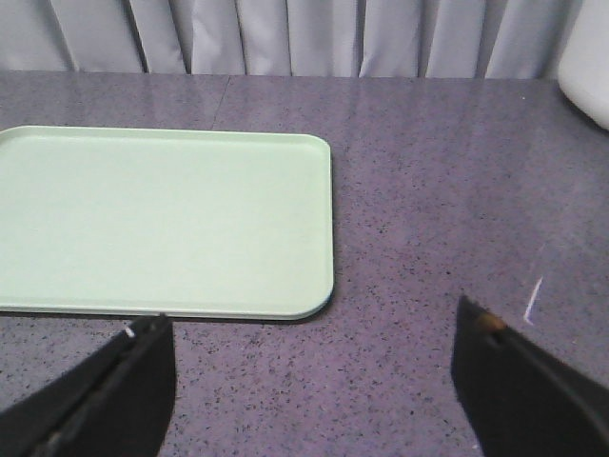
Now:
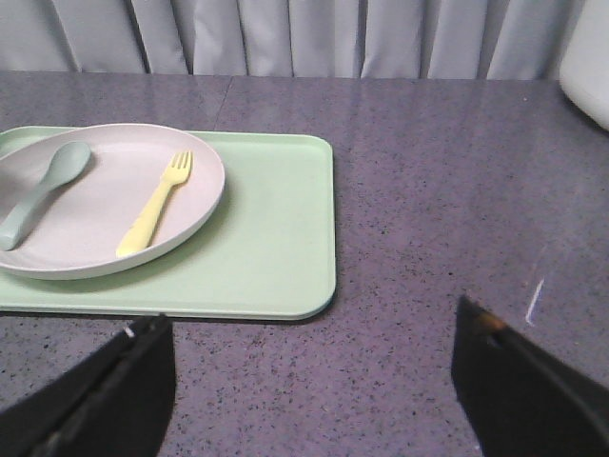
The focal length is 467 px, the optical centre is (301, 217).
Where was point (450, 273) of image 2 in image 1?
[448, 272]
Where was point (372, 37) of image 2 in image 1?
[370, 36]
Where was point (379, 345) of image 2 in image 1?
[377, 344]
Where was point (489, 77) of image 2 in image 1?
[488, 76]
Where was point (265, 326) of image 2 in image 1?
[262, 325]
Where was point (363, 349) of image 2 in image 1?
[361, 349]
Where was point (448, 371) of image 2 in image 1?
[447, 371]
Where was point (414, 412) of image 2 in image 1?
[412, 412]
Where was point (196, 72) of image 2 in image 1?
[194, 72]
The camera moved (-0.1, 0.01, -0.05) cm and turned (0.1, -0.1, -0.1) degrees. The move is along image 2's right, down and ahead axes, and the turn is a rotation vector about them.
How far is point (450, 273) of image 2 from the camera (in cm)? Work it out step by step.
Same point in image 1: (448, 272)
Lens distortion: small
With the camera's turn undone = (448, 272) rotated by (-0.1, 0.1, 0.1) degrees = (449, 273)
Shift in x = 449 - 450 = -1 px, too small to triangulate
Depth ≈ 38.0 cm
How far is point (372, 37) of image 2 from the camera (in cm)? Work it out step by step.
Same point in image 1: (370, 36)
Lens distortion: small
With the camera's turn undone = (370, 36) rotated by (-0.1, 0.1, 0.1) degrees = (371, 37)
Shift in x = 371 - 372 = -1 px, too small to triangulate
Depth ≈ 65.5 cm
